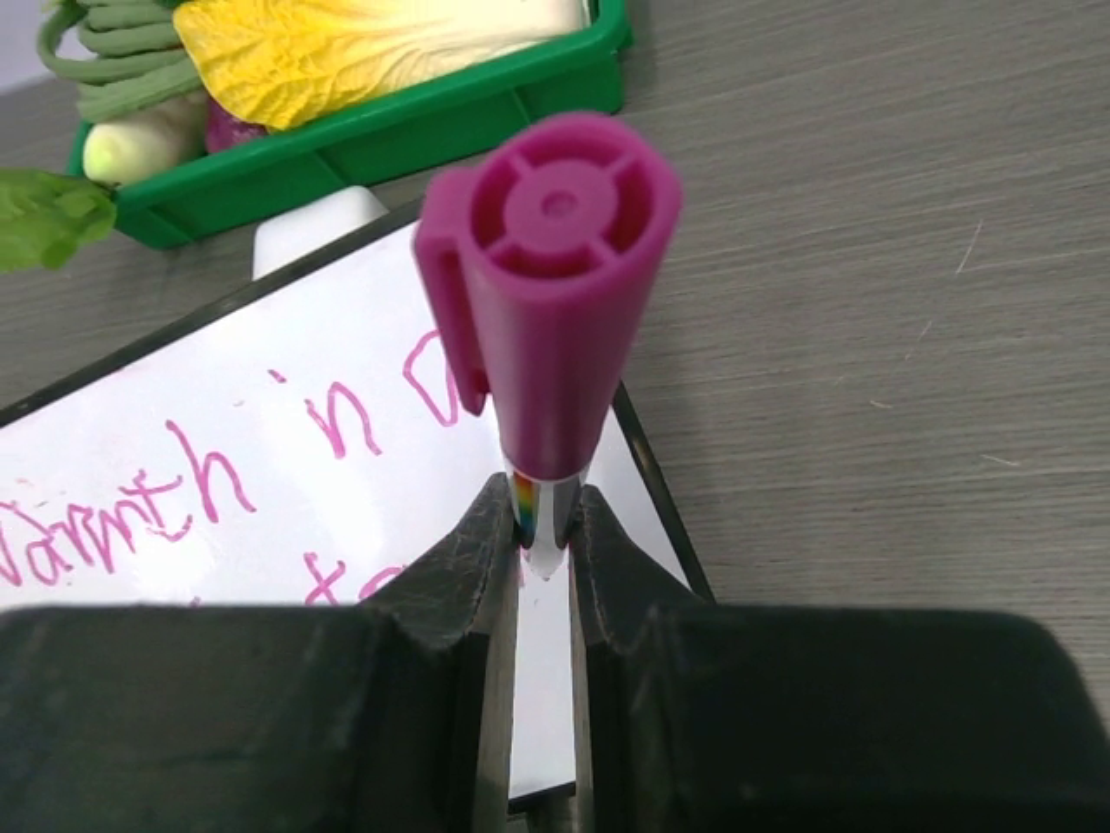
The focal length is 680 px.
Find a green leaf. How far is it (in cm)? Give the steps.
Pixel: (52, 216)
Edges: (58, 176), (58, 266)
Span in pixels = 266 − 176 = 90 px
True span ≈ 5.1 cm
Depth = focal length × true span / span in pixels = 680 × 5.1 / 90 = 38.5 cm
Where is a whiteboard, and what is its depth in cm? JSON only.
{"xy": [283, 455], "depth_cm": 22.5}
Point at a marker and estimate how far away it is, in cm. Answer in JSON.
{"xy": [541, 242], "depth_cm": 4.8}
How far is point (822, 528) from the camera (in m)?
0.270
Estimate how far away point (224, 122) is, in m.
0.397
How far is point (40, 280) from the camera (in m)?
0.510
